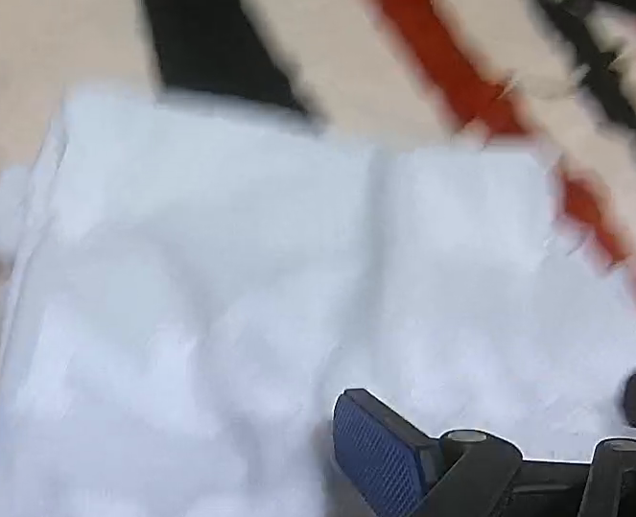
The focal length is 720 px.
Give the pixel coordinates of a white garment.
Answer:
[230,291]

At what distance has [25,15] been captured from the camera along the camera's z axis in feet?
1.191

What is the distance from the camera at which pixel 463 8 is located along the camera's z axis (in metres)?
0.620

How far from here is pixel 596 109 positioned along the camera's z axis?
542 millimetres

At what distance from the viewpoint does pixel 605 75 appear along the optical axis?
617mm
